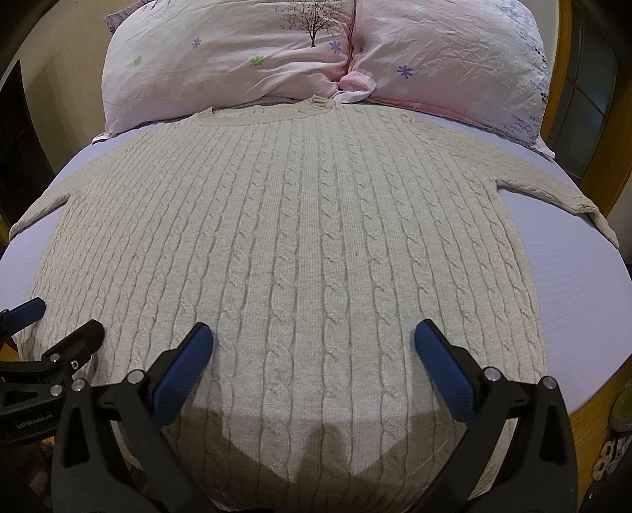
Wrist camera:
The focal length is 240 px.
Input: Find the sweater. Give the pixel, then the depth in m. Don't guess: give 'absent' if it isn't shown.
Output: (507, 283), 0.150 m
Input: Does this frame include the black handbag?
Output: No.
